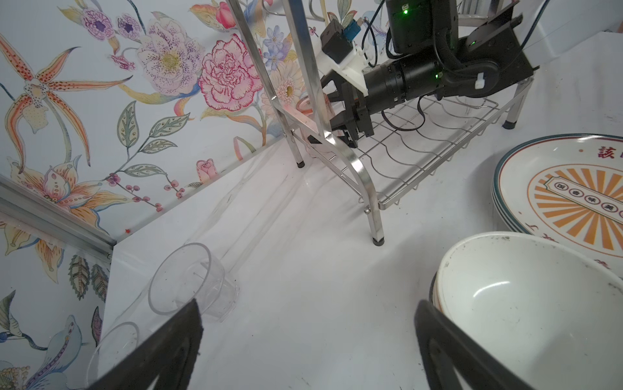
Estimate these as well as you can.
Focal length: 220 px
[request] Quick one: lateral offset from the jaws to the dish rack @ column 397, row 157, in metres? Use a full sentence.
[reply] Taken left-right from the claw, the dish rack @ column 397, row 157 is located 0.17 metres to the right.
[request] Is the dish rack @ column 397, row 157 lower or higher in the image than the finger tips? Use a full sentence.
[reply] The dish rack @ column 397, row 157 is higher in the image.
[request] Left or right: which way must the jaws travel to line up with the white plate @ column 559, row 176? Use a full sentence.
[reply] With the gripper as reference, the white plate @ column 559, row 176 sits to the right.
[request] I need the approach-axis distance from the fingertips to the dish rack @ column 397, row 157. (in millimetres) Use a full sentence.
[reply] Depth-wise, along the approach, the dish rack @ column 397, row 157 lies in front of the fingers by 328 millimetres.
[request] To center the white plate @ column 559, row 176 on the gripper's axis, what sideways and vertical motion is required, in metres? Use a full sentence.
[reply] The sideways and vertical offset from the gripper's axis to the white plate @ column 559, row 176 is 0.33 metres to the right and 0.03 metres down.
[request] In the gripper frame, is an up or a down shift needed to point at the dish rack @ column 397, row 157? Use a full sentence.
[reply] For pointing at the dish rack @ column 397, row 157, the required vertical shift in the end effector's frame is down.
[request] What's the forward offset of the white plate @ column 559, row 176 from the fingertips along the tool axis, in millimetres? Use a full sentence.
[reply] Only counting the approach direction, the white plate @ column 559, row 176 is forward of the fingertip plane by 199 millimetres.
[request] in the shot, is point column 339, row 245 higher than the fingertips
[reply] Yes.
